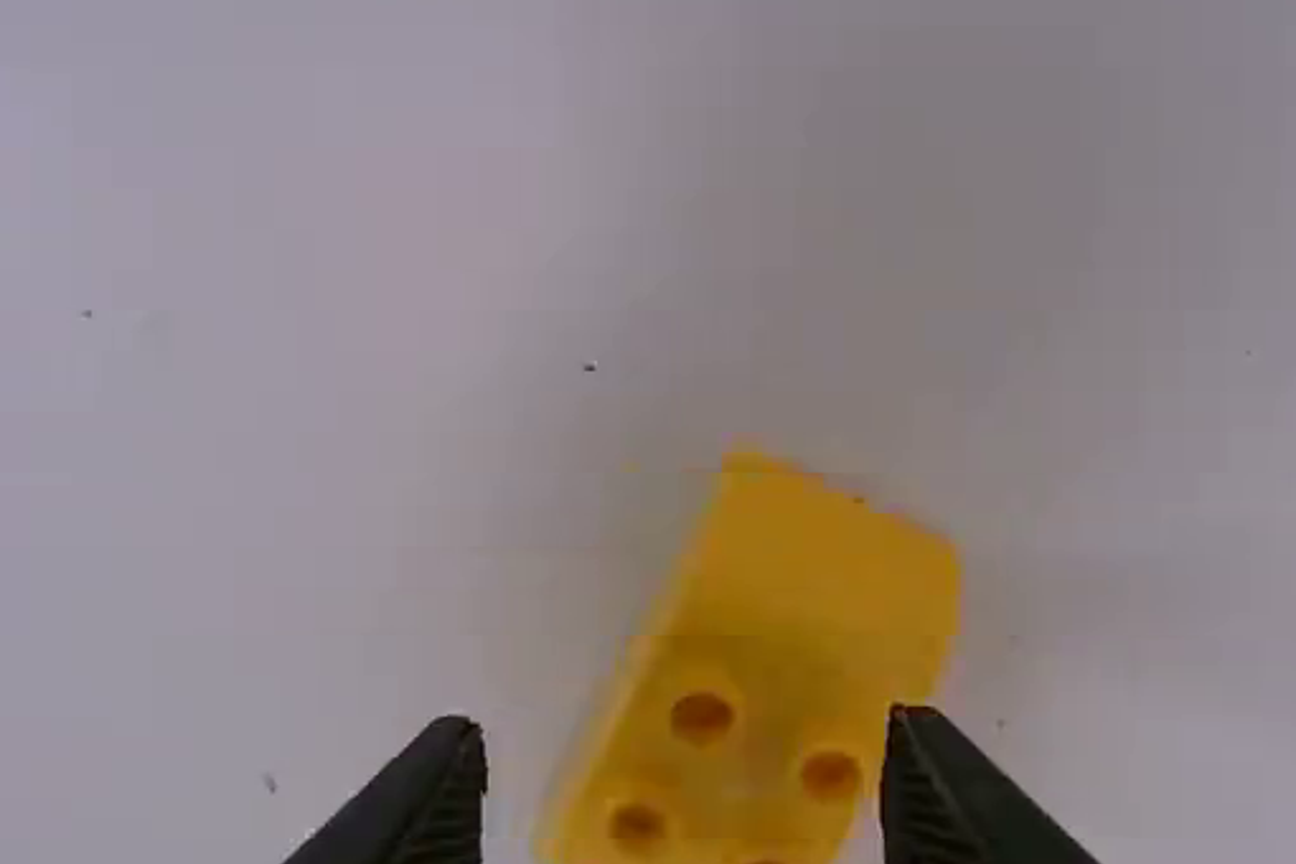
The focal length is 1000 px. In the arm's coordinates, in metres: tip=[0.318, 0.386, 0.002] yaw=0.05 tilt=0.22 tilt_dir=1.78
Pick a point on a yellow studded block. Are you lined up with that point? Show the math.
Yellow studded block: at (750, 707)
Spot straight below the gripper: (696, 680)
Offset right in the image ≈ 0.006 m
Offset up in the image ≈ -0.003 m
Image right, in the arm's axes = (cos(yaw), sin(yaw)) = (cos(0.05), sin(0.05)) = (0.999, 0.050)
Image up, in the arm's axes = (-sin(yaw), cos(yaw)) = (-0.050, 0.999)
Move = offset right × image right + offset up × image up = 0.006 × (0.999, 0.050) + (-0.003) × (-0.050, 0.999) = (0.006, -0.003) m
New position = tip + move = (0.318, 0.386) + (0.006, -0.003) = (0.324, 0.383) m
Length of the move = √(0.006² + (-0.003)²) = 0.007 m
Lined up (within 0.02 m)? 0.007 < 0.02, so yes
